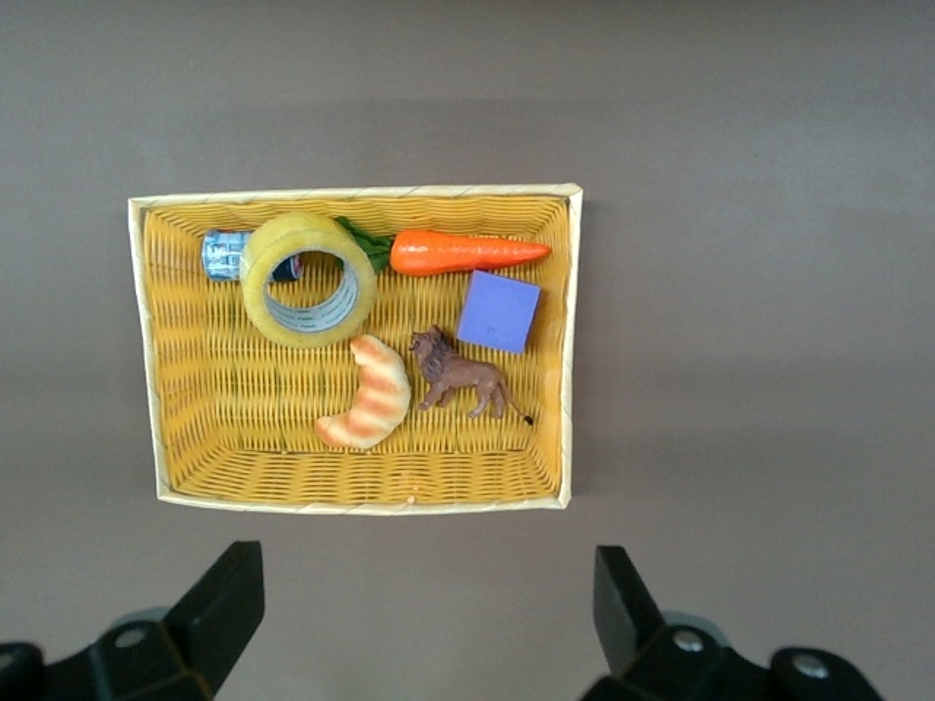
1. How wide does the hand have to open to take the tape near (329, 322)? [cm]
10.9 centimeters
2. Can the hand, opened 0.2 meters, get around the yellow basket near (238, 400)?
no
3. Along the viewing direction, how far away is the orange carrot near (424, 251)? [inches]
20.2 inches
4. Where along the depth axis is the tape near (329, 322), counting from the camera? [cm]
51.4 centimeters
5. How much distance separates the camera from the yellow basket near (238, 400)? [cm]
57.1 centimeters
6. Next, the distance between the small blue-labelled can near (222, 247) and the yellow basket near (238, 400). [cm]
16.1 centimeters
